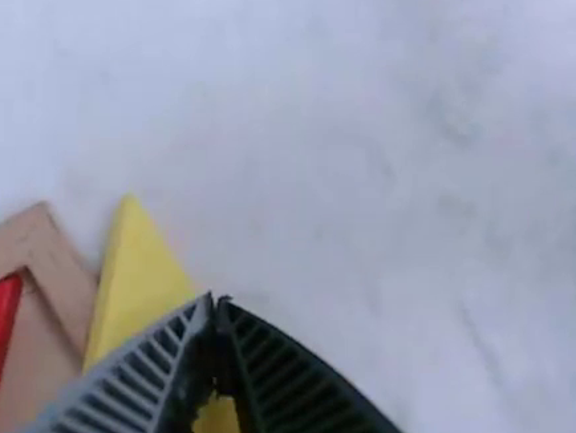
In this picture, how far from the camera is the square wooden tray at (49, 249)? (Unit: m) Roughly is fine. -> approx. 0.12m
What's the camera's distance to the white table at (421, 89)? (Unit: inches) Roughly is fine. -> approx. 5in
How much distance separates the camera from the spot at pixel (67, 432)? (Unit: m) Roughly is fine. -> approx. 0.09m
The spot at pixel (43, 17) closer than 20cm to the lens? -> yes
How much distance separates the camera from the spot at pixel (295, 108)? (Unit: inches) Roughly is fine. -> approx. 5in
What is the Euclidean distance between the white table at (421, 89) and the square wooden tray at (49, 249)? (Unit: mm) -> approx. 89mm
